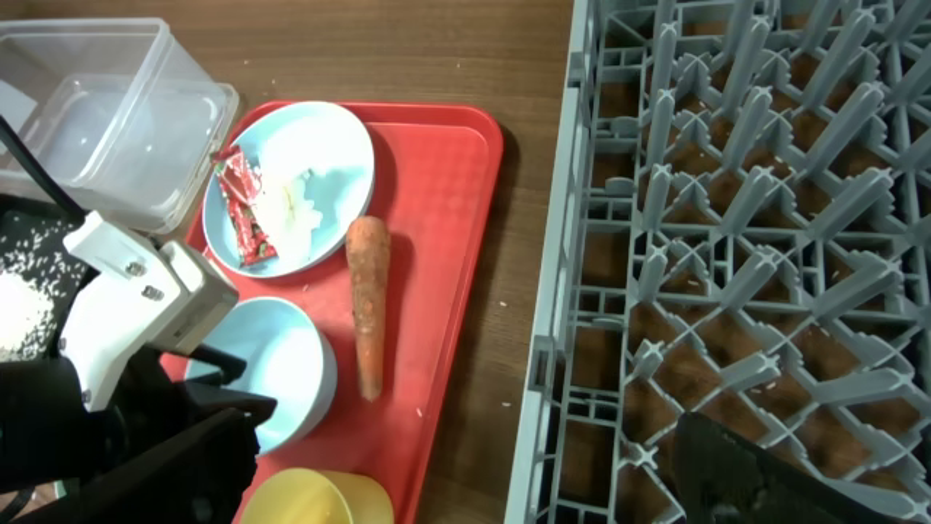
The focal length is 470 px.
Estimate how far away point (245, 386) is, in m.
0.40
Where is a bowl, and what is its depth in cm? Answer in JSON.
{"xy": [266, 334], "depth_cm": 39.7}
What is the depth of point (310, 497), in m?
0.30
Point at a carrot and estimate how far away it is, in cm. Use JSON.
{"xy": [367, 235], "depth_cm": 37.7}
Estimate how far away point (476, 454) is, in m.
0.33
